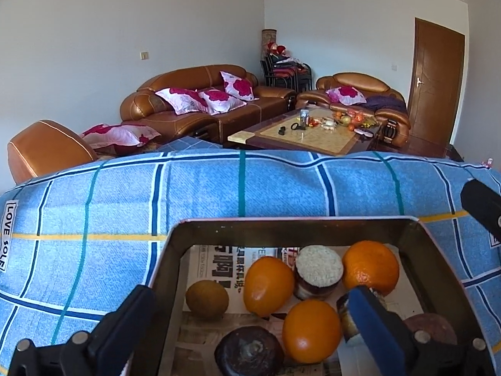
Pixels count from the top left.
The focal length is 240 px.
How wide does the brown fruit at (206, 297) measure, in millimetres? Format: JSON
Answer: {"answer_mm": 29}
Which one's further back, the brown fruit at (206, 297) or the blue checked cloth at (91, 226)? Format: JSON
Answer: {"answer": "blue checked cloth"}
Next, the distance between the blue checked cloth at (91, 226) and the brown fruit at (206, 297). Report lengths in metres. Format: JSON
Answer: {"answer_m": 0.143}
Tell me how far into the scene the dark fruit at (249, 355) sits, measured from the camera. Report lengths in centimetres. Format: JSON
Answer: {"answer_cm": 11.1}
